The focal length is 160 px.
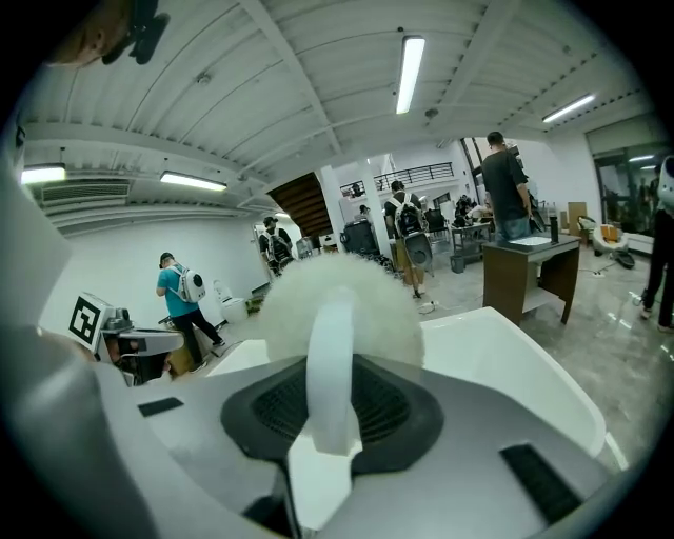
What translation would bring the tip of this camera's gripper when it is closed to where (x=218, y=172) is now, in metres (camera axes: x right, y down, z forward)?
(-2.023, -1.795, 1.937)

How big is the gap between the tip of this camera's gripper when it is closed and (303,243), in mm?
4230

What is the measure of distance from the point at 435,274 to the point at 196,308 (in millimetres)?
3879

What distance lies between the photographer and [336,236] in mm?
3324

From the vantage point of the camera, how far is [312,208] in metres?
4.18

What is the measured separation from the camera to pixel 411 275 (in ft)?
7.27

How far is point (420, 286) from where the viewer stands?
215.8 cm

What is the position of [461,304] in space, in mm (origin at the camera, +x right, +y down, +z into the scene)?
(1455, 360, 1563)

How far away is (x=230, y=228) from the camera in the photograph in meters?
3.53

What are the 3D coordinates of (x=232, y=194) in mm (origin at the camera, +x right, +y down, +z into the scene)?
(-2372, -1801, 2957)

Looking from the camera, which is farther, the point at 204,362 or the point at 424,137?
the point at 424,137

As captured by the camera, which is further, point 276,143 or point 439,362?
point 276,143

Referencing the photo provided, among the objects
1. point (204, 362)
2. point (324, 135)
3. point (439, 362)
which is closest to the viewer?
point (439, 362)

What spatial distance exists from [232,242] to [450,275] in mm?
4844

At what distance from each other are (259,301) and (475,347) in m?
3.84

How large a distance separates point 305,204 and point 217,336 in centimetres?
359.6

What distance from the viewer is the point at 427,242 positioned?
69.96 inches

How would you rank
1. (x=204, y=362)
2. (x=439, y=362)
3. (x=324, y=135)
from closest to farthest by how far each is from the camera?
(x=439, y=362)
(x=204, y=362)
(x=324, y=135)

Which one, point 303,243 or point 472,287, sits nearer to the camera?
point 472,287

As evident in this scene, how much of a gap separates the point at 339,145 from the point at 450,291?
9.658 ft

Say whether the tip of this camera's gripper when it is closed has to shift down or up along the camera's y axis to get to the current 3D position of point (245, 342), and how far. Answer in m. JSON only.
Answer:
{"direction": "down", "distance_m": 0.411}

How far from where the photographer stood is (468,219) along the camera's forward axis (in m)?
2.25

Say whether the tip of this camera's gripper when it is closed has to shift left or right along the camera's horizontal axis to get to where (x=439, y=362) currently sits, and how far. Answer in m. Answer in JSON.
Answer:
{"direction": "right", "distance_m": 0.372}

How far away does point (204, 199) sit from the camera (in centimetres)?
262.9

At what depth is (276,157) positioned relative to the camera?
93.39 inches

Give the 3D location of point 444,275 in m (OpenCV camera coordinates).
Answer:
(1.893, 0.021, 2.486)

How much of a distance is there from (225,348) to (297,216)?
3709 millimetres
